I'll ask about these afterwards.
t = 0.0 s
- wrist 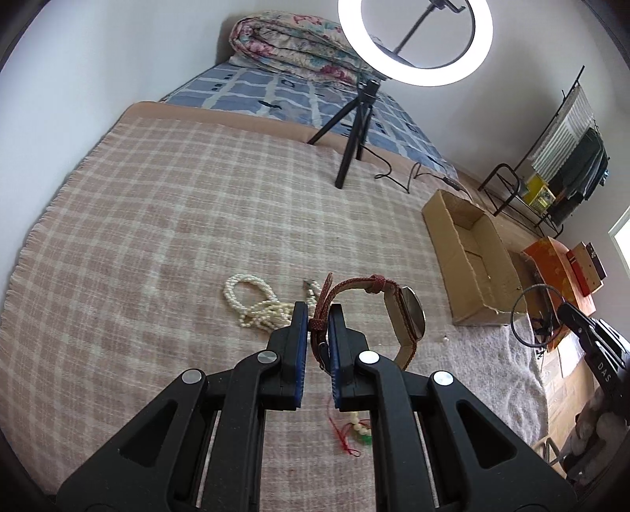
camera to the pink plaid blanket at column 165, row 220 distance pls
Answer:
From where the picture was taken, the pink plaid blanket at column 165, row 220 is about 260 millimeters away.
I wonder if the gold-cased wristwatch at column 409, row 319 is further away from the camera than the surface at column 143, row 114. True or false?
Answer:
false
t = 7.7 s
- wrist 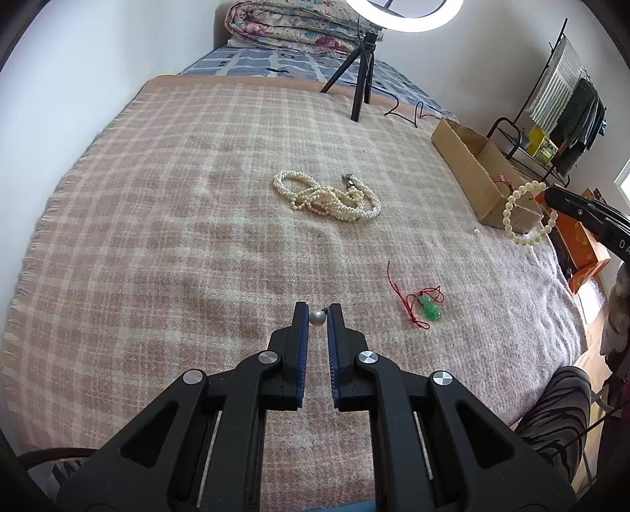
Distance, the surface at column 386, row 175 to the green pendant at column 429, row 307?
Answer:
The distance from the surface at column 386, row 175 to the green pendant at column 429, row 307 is 199 millimeters.
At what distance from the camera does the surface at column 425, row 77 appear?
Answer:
The surface at column 425, row 77 lies at roughly 1390 millimeters from the camera.
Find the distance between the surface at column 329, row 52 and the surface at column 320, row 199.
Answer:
Taking depth into account, the surface at column 329, row 52 and the surface at column 320, row 199 are 1105 millimeters apart.
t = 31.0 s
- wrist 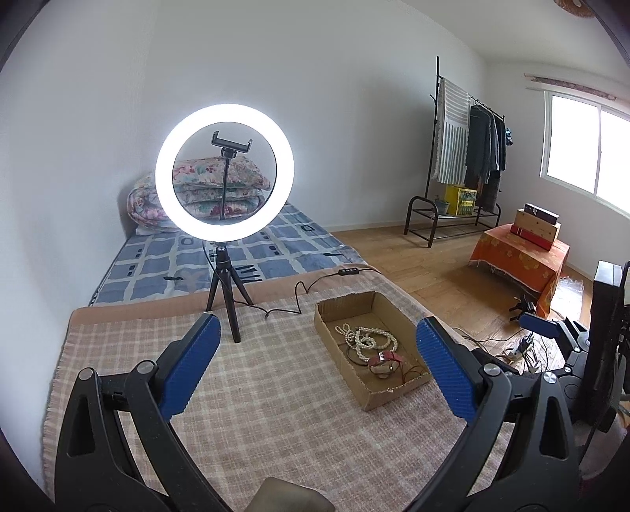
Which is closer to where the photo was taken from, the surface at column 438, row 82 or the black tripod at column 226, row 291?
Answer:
Measured from the camera, the closer of the surface at column 438, row 82 and the black tripod at column 226, row 291 is the black tripod at column 226, row 291.
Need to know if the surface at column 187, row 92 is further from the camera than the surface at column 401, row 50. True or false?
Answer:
false
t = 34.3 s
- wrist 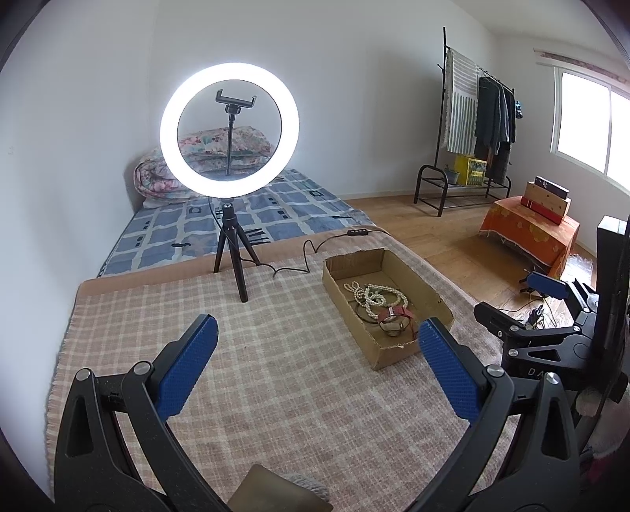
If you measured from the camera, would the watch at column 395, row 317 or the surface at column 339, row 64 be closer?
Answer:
Comparing the watch at column 395, row 317 and the surface at column 339, row 64, the smaller distance from the camera belongs to the watch at column 395, row 317.
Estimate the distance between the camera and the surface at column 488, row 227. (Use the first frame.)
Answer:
The camera is separated from the surface at column 488, row 227 by 446 millimeters.
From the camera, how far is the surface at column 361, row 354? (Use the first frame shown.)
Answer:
The surface at column 361, row 354 appears at a camera distance of 77 millimeters.
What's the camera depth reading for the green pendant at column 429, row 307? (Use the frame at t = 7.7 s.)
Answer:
The z-distance from the camera to the green pendant at column 429, row 307 is 222 millimeters.
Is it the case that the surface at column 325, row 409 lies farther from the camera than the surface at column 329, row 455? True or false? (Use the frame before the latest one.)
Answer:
true
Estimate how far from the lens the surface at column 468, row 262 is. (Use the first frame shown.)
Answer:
In camera coordinates, the surface at column 468, row 262 has a depth of 307 millimeters.
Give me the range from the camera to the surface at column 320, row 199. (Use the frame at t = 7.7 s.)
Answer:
The picture puts the surface at column 320, row 199 at a depth of 256 millimeters.
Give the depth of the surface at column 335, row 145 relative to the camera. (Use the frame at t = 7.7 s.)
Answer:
Along the camera's viewing axis, the surface at column 335, row 145 is 347 millimeters out.
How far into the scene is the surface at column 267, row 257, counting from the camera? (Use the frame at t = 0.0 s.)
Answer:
The distance from the camera to the surface at column 267, row 257 comes out to 283 millimeters.
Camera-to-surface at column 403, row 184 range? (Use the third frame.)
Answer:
The scene depth at the surface at column 403, row 184 is 2215 millimeters.
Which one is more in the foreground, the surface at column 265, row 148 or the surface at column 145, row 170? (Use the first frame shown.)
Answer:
When the surface at column 265, row 148 and the surface at column 145, row 170 are compared by distance to the camera, the closer is the surface at column 145, row 170.
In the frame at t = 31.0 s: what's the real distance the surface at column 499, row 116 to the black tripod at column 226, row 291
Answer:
distance from the surface at column 499, row 116 to the black tripod at column 226, row 291 is roughly 3238 millimeters
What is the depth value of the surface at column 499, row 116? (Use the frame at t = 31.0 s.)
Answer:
The estimated depth of the surface at column 499, row 116 from the camera is 1942 millimeters.
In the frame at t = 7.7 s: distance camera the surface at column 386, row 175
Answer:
Seen from the camera, the surface at column 386, row 175 lies at a depth of 331 millimeters.
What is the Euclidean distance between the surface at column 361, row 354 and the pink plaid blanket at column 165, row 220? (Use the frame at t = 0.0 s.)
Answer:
The vector from the surface at column 361, row 354 to the pink plaid blanket at column 165, row 220 has a length of 282 millimeters.
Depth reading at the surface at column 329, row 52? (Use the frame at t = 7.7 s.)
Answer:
Judging by eye, the surface at column 329, row 52 is 899 millimeters from the camera.
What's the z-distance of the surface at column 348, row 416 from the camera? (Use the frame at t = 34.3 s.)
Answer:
The estimated depth of the surface at column 348, row 416 from the camera is 287 millimeters.
